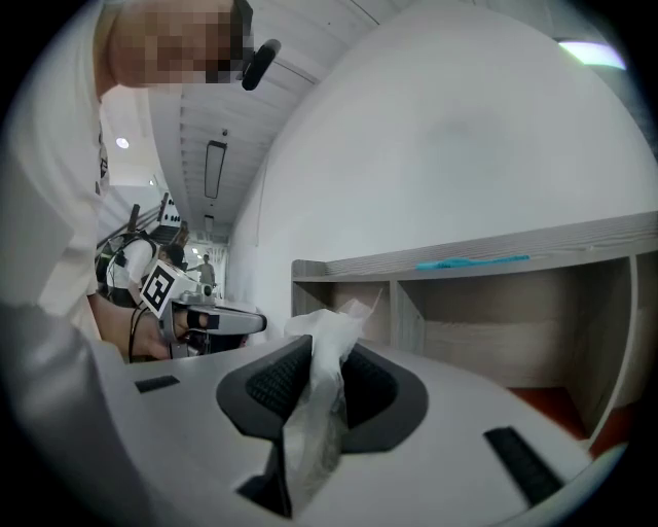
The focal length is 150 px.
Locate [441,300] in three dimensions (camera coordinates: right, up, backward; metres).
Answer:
(0.216, -0.076, -0.262)

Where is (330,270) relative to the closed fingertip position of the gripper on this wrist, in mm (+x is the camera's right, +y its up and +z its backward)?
(6, 23, -402)

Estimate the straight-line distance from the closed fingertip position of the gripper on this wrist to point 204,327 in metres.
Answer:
0.18

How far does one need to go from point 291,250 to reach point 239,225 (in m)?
2.30

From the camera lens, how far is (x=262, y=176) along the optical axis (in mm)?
1541

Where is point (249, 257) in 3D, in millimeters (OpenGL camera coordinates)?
(-862, 35, -1537)

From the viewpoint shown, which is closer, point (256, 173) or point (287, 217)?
point (287, 217)

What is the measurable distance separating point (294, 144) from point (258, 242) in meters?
0.84

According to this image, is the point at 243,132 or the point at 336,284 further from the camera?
the point at 243,132

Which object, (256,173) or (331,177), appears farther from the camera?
(256,173)

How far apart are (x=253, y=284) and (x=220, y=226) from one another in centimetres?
351.8

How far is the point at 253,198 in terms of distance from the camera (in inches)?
69.34

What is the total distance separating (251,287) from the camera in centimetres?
137.7

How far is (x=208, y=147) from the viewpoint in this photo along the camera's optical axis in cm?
107.4

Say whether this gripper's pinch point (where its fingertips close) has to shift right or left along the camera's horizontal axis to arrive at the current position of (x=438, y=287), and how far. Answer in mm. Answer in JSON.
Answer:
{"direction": "right", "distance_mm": 219}

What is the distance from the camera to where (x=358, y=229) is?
17.48 inches

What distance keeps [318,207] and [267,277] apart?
64.8 centimetres

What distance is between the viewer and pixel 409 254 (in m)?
0.31

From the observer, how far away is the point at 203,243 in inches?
157.27

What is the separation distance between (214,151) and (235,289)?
6.005ft

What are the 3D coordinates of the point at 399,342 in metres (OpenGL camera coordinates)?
(0.105, -0.124, -0.210)

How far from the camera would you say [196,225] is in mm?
3517

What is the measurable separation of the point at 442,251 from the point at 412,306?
0.401 feet

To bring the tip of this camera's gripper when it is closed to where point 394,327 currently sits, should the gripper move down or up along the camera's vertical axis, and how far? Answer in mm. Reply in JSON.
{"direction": "down", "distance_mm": 46}

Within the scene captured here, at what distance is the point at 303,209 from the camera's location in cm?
71.1

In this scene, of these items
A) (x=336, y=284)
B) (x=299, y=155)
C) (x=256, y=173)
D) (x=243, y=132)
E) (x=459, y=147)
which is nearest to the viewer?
(x=459, y=147)

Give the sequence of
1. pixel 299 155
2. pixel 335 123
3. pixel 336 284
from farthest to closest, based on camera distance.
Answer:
pixel 299 155
pixel 335 123
pixel 336 284
